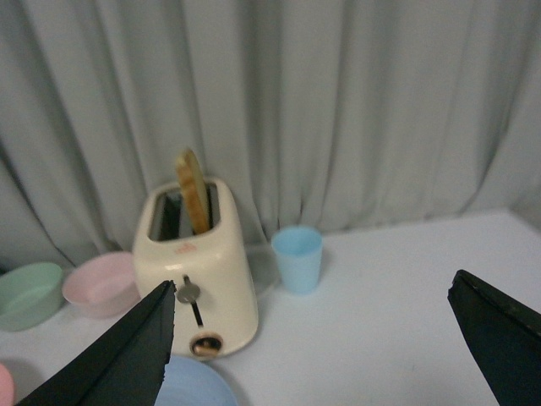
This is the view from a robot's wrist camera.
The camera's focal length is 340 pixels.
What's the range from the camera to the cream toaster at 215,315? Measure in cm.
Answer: about 38.9 cm
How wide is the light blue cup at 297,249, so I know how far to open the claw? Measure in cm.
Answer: about 6.3 cm
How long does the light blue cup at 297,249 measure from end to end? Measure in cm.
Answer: about 10.2 cm
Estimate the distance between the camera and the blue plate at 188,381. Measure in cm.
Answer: about 39.3 cm
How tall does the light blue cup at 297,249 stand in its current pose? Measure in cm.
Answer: about 8.3 cm
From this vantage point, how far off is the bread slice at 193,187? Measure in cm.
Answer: about 40.8 cm
